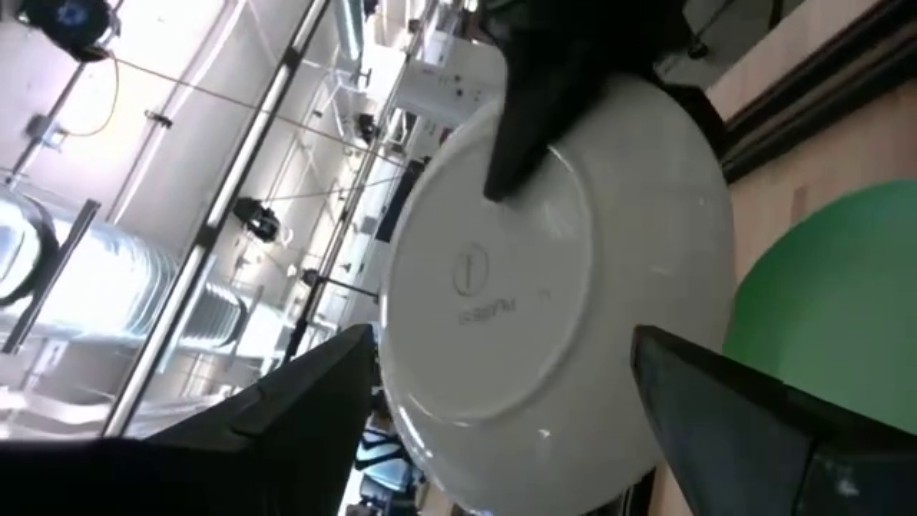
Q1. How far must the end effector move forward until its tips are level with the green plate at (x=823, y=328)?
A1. About 7.4 inches.

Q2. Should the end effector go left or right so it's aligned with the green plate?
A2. Right.

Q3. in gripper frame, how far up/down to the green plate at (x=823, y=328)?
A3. 3.8 inches down.

